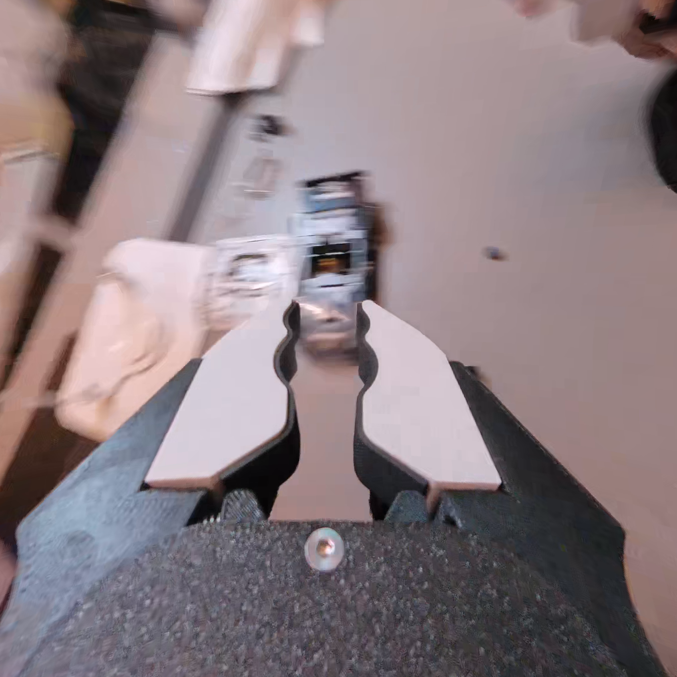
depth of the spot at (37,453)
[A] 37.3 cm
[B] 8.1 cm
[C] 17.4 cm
[A] 37.3 cm
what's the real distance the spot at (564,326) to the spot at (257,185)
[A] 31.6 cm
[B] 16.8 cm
[A] 31.6 cm
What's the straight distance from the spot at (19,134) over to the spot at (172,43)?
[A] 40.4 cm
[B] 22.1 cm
[A] 40.4 cm
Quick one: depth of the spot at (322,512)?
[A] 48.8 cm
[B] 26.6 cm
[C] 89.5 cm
[B] 26.6 cm
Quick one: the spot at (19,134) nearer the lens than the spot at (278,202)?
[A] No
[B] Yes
[B] Yes
